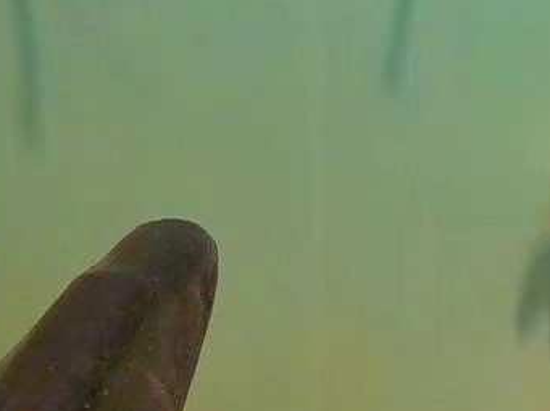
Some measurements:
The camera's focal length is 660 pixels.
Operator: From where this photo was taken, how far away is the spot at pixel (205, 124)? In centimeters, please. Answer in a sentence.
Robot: In camera coordinates, the spot at pixel (205, 124) has a depth of 20.0 cm.
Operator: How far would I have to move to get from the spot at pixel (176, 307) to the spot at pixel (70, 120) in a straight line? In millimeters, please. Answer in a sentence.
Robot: Measured in 3D, the distance from the spot at pixel (176, 307) to the spot at pixel (70, 120) is 123 mm.
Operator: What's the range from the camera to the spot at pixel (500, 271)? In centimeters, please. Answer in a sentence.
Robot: From the lens, the spot at pixel (500, 271) is about 25.7 cm away.
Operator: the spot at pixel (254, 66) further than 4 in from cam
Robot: Yes.
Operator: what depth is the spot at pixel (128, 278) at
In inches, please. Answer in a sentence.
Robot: The camera sees the spot at pixel (128, 278) at a depth of 3.1 in.
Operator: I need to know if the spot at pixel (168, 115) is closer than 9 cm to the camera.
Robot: No.
